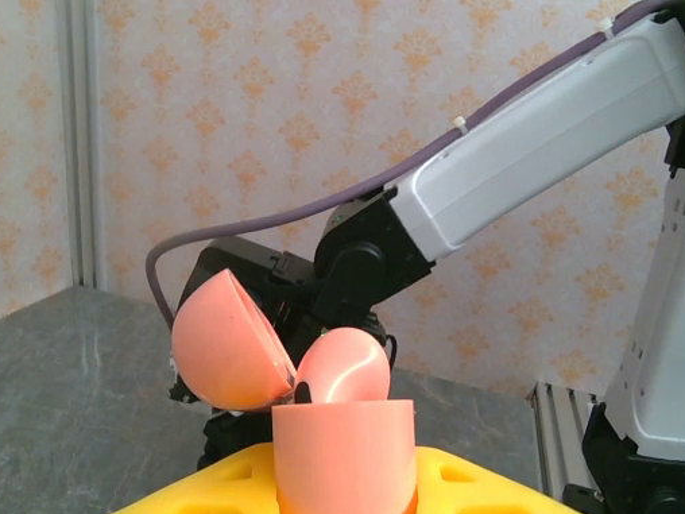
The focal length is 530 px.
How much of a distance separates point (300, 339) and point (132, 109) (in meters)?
0.577

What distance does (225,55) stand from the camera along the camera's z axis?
72.4cm

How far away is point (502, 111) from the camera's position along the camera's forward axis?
1.030 feet

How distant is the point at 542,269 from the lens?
0.689 metres

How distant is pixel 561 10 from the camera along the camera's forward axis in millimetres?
612

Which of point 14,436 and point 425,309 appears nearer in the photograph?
point 14,436

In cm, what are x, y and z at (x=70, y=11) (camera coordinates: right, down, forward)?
(-37.1, -33.5, 73.4)

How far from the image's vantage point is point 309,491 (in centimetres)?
6.7

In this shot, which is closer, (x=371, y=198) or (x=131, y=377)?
(x=371, y=198)

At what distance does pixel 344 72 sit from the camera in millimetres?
690

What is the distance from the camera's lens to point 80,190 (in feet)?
2.676

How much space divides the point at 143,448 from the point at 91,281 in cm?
44.5

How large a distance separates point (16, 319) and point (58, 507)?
0.370 meters

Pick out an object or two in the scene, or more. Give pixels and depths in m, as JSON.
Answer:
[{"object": "open coral-pink charging case", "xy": [345, 503], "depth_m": 0.065}]

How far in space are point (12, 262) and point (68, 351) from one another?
19.3 cm

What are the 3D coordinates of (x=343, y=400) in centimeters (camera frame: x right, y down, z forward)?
(0.0, 2.0, 7.5)

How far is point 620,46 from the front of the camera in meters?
0.289

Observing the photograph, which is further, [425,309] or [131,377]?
[425,309]
